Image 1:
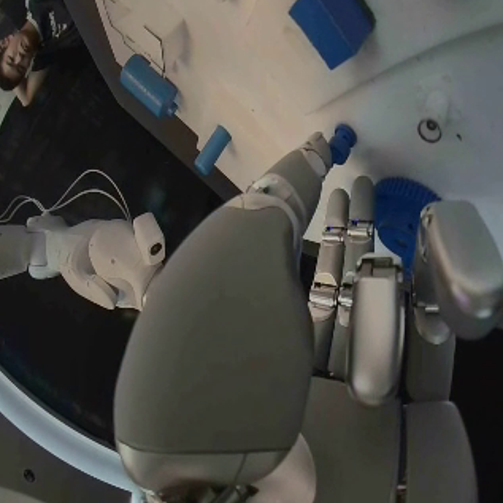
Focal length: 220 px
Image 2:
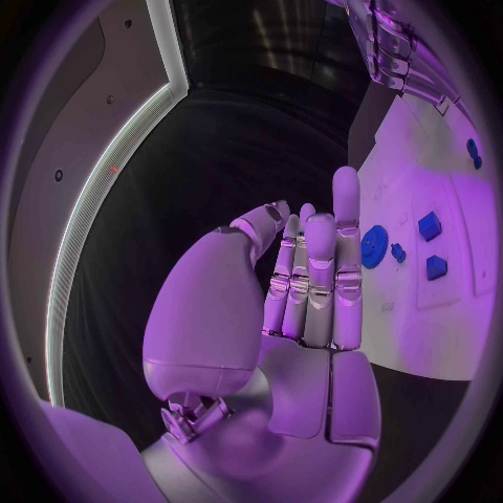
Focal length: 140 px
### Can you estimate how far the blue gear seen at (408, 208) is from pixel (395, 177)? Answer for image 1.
roughly 0.7 inches

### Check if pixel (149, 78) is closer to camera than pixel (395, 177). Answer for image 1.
no

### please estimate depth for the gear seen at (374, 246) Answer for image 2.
roughly 6.7 inches

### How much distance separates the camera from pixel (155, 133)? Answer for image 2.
roughly 35.8 inches

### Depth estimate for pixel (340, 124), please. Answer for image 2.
roughly 33.2 inches

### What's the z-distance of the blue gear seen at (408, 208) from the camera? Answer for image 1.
roughly 3.9 inches

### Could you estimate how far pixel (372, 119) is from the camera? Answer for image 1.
roughly 3.4 inches

